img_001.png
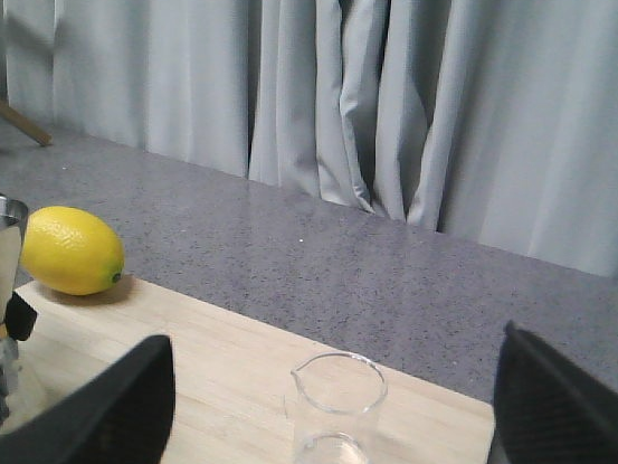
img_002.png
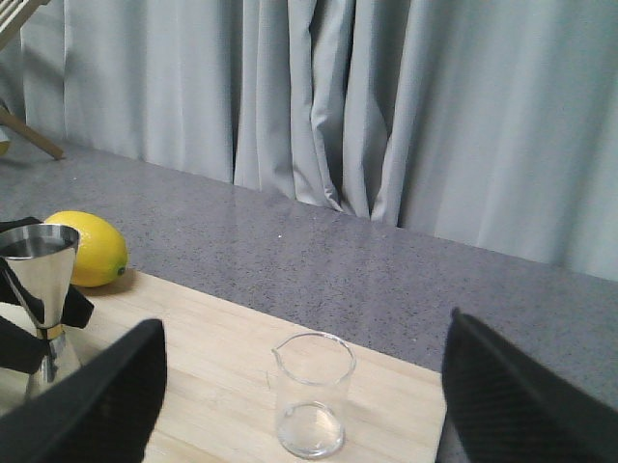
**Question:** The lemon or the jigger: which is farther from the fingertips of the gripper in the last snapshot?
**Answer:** The lemon

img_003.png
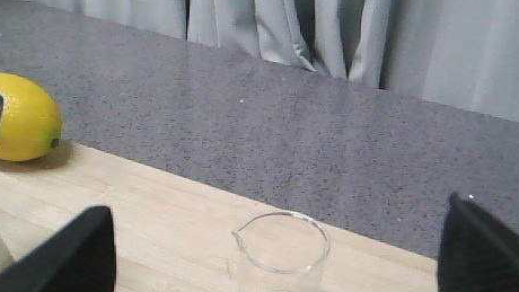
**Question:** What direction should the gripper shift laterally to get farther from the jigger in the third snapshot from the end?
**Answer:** Right

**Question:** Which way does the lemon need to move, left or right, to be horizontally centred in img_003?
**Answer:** Right

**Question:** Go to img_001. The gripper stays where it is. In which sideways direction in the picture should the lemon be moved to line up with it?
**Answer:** Right

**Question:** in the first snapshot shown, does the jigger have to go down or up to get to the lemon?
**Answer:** Up

